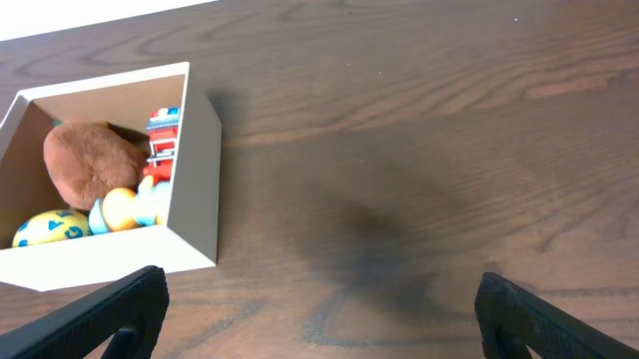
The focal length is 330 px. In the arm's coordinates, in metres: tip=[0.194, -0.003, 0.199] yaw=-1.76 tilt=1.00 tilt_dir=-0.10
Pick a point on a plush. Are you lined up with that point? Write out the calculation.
Plush: at (94, 161)
Going straight down, the gripper lands at: (349, 352)
Gap right in the picture ≈ -0.236 m
Gap up in the picture ≈ 0.156 m
Picture right, in the arm's axes = (cos(yaw), sin(yaw)) = (cos(-1.76), sin(-1.76)) = (-0.188, -0.982)
Picture up, in the arm's axes = (-sin(yaw), cos(yaw)) = (0.982, -0.188)
Move = gap right × picture right + gap up × picture up = -0.236 × (-0.188, -0.982) + 0.156 × (0.982, -0.188) = (0.198, 0.202) m
New position = tip + move = (0.194, -0.003) + (0.198, 0.202) = (0.392, 0.199) m
Distance to move = √(0.198² + 0.202²) = 0.283 m
Lined up (within 0.02 m)? 0.283 ≥ 0.02, so no
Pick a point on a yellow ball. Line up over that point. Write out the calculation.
Yellow ball: at (118, 203)
Going straight down, the gripper lands at: (349, 352)
Gap right in the picture ≈ -0.212 m
Gap up in the picture ≈ 0.120 m
Picture right, in the arm's axes = (cos(yaw), sin(yaw)) = (cos(-1.76), sin(-1.76)) = (-0.188, -0.982)
Picture up, in the arm's axes = (-sin(yaw), cos(yaw)) = (0.982, -0.188)
Move = gap right × picture right + gap up × picture up = -0.212 × (-0.188, -0.982) + 0.120 × (0.982, -0.188) = (0.158, 0.186) m
New position = tip + move = (0.194, -0.003) + (0.158, 0.186) = (0.352, 0.183) m
Distance to move = √(0.158² + 0.186²) = 0.244 m
Already lined up (within 0.02 m)? 0.244 ≥ 0.02, so no
